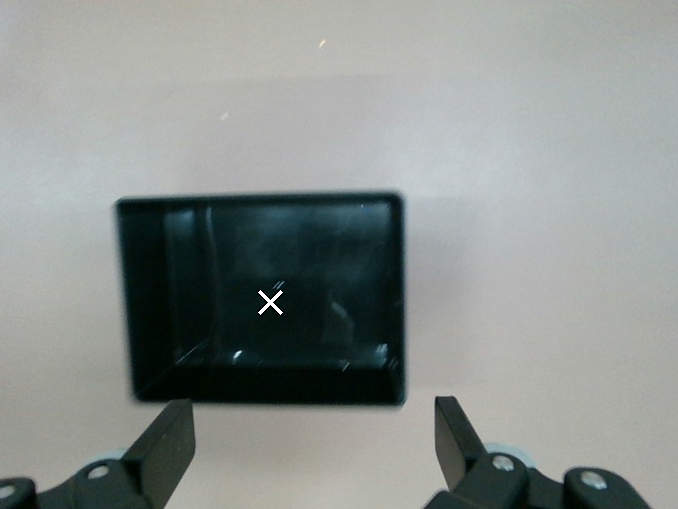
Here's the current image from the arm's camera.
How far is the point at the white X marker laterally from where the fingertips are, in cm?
8.0 centimeters left
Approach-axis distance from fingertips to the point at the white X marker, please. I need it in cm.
37.8 centimeters
